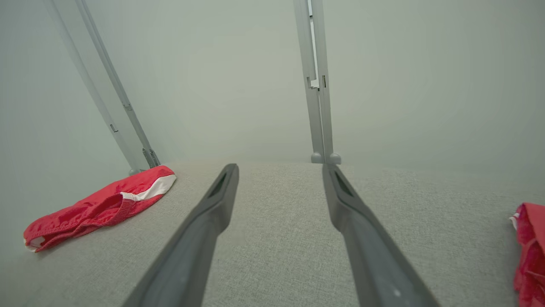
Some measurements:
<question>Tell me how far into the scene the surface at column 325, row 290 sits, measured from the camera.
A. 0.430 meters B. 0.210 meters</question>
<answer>B</answer>
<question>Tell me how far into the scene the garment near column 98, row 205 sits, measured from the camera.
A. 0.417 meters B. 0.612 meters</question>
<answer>A</answer>
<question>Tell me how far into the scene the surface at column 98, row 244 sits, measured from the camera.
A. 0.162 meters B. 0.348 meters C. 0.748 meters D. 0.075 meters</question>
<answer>B</answer>
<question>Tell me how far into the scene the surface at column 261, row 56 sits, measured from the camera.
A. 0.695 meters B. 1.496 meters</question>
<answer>A</answer>
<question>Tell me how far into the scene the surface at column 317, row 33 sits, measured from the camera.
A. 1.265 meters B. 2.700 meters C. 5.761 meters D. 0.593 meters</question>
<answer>D</answer>
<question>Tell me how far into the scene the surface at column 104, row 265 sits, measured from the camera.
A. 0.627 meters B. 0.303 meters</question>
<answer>B</answer>
